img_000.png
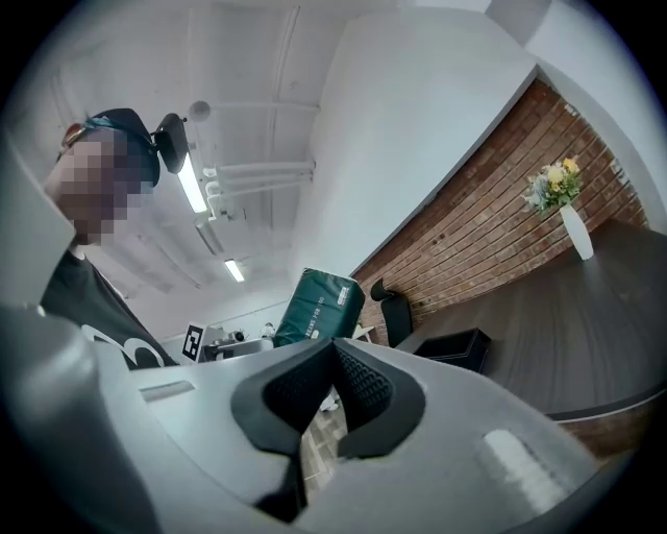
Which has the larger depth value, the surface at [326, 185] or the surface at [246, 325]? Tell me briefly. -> The more distant is the surface at [246, 325].
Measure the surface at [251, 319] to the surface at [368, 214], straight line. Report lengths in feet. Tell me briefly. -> Looks like 14.0 ft.
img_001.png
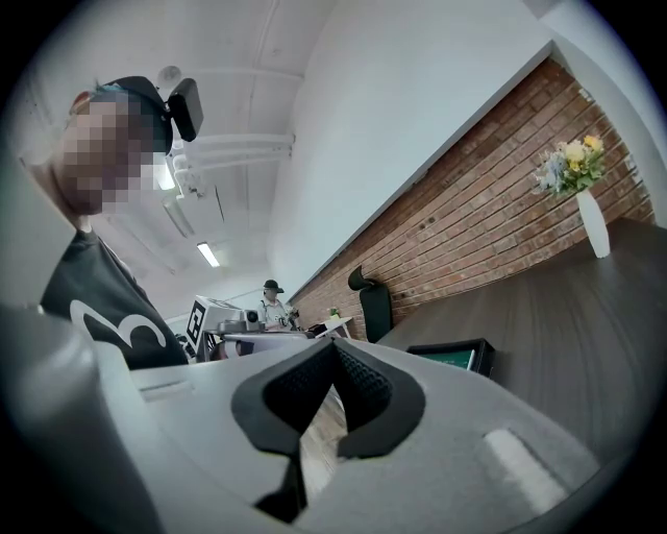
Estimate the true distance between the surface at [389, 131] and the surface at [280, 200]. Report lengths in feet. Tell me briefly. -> They're about 6.5 ft apart.
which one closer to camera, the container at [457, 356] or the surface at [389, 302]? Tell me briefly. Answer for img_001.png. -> The container at [457, 356] is nearer.
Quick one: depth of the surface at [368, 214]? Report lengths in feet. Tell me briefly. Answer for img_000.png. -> Depth: 4.1 ft.
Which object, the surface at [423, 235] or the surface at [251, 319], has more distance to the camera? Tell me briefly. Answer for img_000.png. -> I think the surface at [251, 319].
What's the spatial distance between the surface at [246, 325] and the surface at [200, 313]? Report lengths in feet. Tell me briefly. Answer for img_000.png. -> The distance is about 4.9 ft.
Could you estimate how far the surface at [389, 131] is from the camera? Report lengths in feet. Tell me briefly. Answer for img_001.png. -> It's roughly 2.2 ft from the lens.
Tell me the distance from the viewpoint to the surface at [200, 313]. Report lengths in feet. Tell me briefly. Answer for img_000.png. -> I'd say 11.8 ft.
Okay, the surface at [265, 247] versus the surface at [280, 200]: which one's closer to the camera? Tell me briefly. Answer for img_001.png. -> The nearer one is the surface at [280, 200].
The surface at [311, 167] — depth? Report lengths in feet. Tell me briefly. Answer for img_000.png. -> Roughly 5.8 ft.
